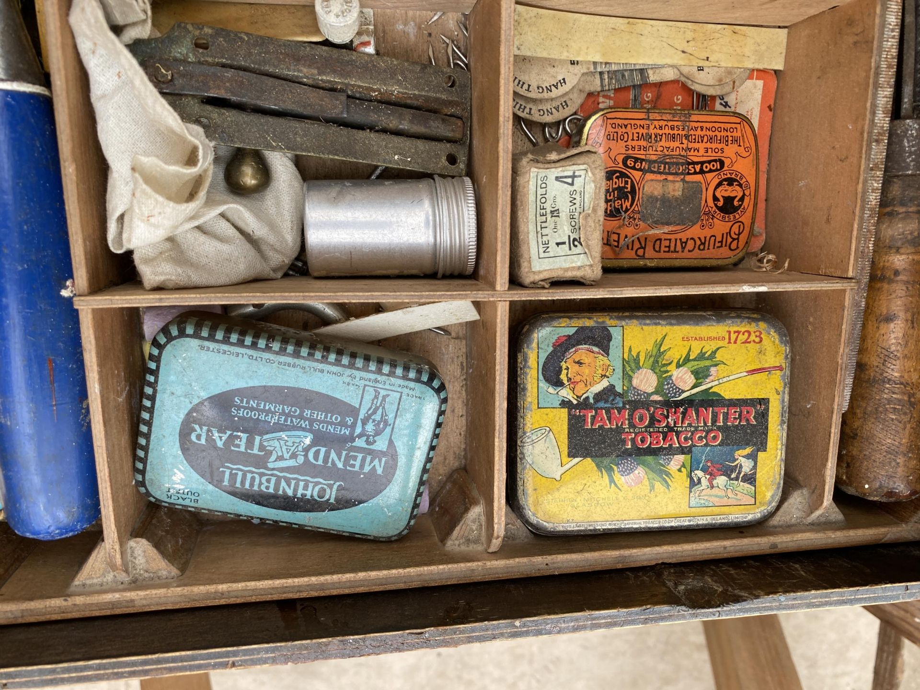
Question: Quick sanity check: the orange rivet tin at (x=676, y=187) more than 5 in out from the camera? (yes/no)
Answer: Yes

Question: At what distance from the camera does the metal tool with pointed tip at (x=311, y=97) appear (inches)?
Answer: Roughly 10.3 in from the viewpoint.

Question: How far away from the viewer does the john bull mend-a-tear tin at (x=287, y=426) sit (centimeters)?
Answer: Its depth is about 26.9 cm.

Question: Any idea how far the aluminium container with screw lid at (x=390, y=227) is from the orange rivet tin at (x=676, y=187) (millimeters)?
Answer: Best guess: 109 mm.

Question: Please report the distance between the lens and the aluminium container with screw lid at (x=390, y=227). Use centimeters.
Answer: The aluminium container with screw lid at (x=390, y=227) sits about 26.4 cm away.

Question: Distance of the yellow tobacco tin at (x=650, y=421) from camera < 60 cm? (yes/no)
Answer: Yes

